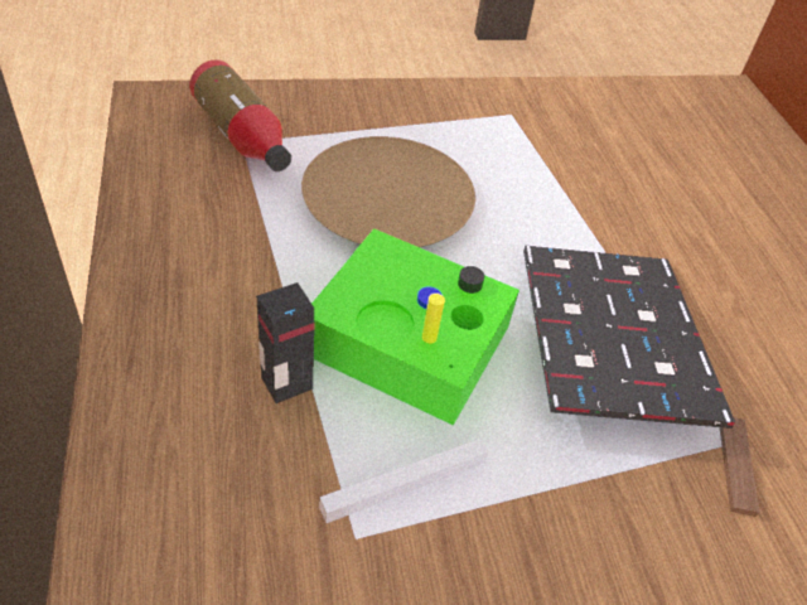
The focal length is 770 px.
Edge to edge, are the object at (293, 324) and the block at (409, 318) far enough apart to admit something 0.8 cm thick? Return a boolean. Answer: True
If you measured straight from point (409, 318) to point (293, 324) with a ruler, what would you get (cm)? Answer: 13.3 cm
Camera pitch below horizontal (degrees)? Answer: 47 deg
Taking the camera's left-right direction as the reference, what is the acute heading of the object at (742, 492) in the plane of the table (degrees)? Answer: 80 deg
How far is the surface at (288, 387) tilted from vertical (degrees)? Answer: 0 deg
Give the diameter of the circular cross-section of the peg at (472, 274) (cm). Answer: 2.5 cm
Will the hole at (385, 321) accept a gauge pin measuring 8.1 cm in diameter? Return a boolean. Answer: False
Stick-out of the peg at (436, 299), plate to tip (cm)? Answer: 5.3 cm
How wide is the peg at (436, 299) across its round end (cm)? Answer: 1.4 cm
